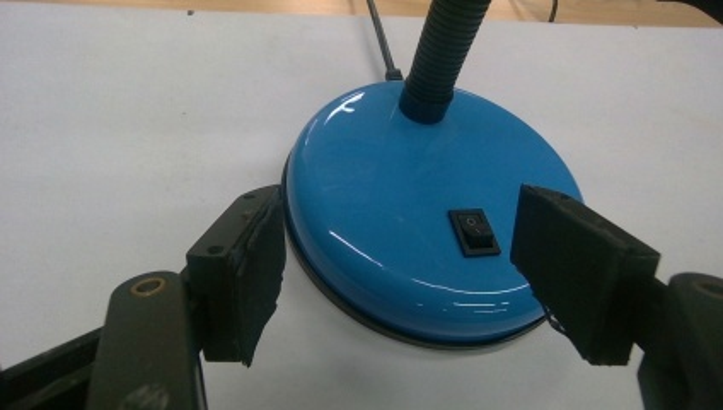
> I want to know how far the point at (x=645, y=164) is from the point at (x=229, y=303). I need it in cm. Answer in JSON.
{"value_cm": 26.2}
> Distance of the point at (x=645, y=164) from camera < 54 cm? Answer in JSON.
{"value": true}
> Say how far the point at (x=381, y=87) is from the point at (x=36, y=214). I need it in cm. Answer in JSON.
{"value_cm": 16.2}
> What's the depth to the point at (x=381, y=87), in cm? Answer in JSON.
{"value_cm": 19.3}
